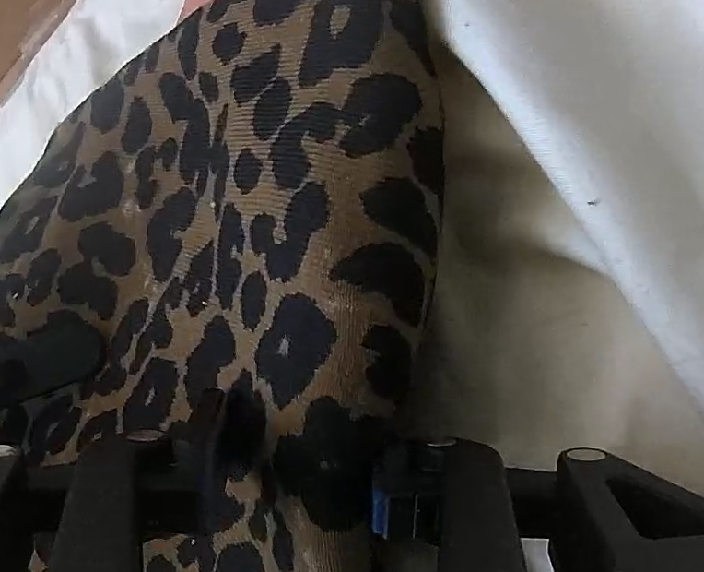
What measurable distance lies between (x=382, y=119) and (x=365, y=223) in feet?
0.06

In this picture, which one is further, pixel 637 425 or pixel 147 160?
pixel 147 160

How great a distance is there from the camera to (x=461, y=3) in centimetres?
13.1

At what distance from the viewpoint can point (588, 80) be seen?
121 millimetres

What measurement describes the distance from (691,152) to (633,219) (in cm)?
1.6

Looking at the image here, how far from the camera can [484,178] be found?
0.14 meters

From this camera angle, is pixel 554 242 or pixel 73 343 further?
pixel 73 343

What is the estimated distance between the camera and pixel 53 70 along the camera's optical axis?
1.051ft

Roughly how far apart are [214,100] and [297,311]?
6.0cm

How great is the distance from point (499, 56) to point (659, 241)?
0.05 meters

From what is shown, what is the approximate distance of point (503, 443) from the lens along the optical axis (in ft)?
0.42

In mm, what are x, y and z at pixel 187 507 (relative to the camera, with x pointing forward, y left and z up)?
(89, 22, -31)

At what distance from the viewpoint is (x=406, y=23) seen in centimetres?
12.3

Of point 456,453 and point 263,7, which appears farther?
point 263,7

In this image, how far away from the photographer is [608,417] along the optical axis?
11.4 cm

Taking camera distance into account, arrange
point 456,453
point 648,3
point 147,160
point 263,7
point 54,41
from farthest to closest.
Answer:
point 54,41 → point 147,160 → point 263,7 → point 648,3 → point 456,453

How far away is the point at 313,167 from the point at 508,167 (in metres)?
0.04

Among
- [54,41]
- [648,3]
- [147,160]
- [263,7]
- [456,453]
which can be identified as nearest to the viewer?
[456,453]

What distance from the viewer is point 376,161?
11.5 centimetres

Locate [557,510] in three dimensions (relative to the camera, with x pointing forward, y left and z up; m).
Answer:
(0.087, -0.028, -0.030)

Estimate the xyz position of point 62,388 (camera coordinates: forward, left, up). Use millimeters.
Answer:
(185, 83, -31)

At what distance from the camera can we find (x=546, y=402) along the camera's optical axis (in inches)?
4.85

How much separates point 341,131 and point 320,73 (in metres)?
0.01
